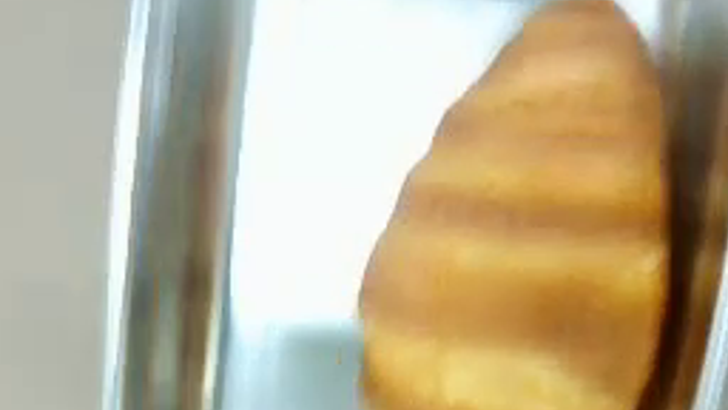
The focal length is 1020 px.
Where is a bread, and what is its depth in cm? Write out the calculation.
Pixel: (513, 300)
Opposite edges: (379, 236), (656, 349)
Size in the image = √((656 − 379)² + (349 − 236)²) = 299 px
Real size ≈ 6.7 cm
Depth = focal length × real size ÷ size in the image = 1020 × 6.7 ÷ 299 = 22.9 cm
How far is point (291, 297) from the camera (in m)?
0.265
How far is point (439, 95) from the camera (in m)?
0.247
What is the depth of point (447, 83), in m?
0.246
